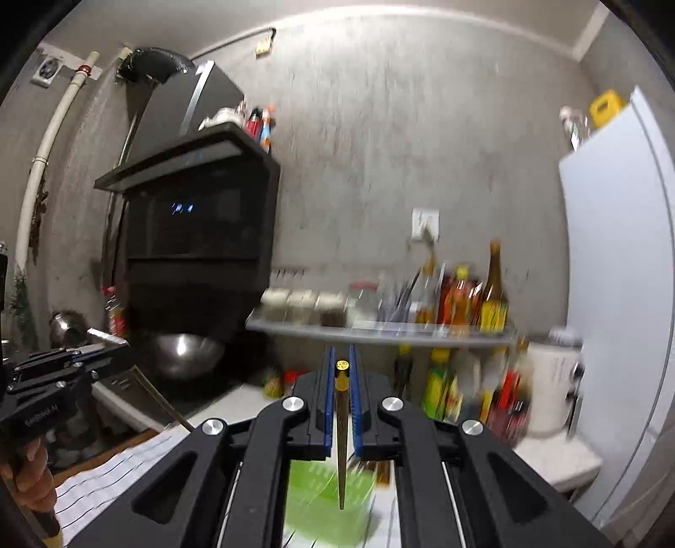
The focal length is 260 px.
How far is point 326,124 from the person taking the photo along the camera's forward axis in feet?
2.76

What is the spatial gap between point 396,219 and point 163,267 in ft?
3.25

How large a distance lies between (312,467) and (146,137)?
1.09m

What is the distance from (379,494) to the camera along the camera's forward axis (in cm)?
39.9

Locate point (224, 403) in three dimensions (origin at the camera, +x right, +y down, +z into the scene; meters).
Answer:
(-0.392, 0.387, 0.747)

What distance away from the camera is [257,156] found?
0.73 meters

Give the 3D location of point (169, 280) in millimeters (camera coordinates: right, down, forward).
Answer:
(-745, -31, 951)

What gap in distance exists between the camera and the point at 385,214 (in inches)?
31.83

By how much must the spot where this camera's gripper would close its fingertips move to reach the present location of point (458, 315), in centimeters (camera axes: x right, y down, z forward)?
(32.1, 3.9, 53.2)

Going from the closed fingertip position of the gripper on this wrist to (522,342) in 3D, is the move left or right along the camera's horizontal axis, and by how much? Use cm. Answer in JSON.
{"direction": "right", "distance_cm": 45.4}

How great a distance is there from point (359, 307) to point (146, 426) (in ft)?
2.36

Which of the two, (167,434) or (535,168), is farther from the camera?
(535,168)

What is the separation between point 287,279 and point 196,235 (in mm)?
419

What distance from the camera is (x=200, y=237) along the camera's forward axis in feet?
2.90

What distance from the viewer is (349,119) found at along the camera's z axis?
0.82 meters

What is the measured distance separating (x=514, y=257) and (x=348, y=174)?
0.63m

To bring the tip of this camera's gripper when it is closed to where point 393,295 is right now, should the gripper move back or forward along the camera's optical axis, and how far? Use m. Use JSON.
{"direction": "forward", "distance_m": 0.586}

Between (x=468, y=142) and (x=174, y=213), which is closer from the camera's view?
(x=468, y=142)

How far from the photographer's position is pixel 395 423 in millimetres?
70

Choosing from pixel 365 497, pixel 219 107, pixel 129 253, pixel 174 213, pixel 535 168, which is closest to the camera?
pixel 365 497

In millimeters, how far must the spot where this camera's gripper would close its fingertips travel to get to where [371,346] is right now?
706

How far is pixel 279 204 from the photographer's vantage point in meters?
0.88

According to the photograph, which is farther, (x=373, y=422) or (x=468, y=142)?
(x=468, y=142)

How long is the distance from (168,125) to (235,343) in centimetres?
85.4

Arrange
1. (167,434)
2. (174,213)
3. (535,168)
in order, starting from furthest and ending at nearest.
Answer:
1. (174,213)
2. (535,168)
3. (167,434)

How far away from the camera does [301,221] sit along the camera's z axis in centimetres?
86.7

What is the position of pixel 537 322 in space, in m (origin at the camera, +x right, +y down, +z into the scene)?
(0.668, 0.118, 0.698)
